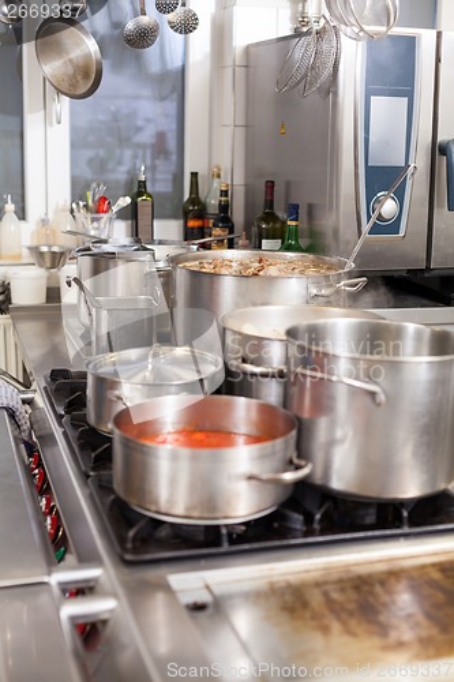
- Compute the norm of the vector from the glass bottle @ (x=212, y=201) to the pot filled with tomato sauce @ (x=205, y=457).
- 240 cm
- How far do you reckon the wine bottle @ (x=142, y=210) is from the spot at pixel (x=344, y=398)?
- 225 cm
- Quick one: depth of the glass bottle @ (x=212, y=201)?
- 451 cm
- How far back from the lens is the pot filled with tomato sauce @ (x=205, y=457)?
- 221 cm
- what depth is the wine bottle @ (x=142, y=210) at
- 442 cm
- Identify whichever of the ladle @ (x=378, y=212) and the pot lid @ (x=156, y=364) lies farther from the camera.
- The ladle
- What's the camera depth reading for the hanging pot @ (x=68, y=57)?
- 426 cm
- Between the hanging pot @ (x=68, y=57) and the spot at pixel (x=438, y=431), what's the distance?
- 237 cm
